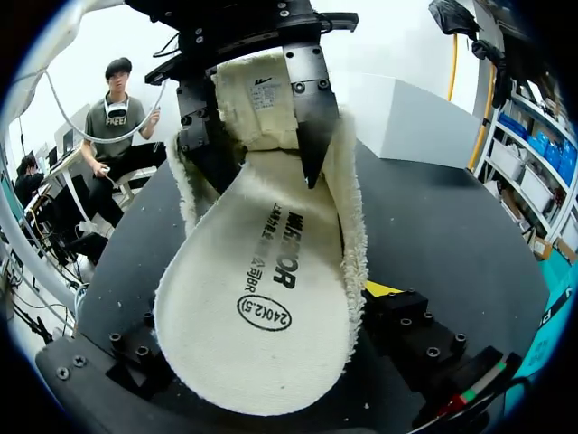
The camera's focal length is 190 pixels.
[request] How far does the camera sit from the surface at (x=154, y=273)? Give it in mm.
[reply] about 120 mm
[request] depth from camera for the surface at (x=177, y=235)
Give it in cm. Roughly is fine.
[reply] about 15 cm
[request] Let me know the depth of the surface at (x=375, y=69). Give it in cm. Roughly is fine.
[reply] about 105 cm
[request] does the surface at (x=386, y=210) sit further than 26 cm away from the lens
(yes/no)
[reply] no
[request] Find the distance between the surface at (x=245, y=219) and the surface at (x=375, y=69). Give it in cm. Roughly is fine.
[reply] about 163 cm
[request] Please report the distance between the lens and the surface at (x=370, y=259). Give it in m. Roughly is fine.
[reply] about 0.14 m
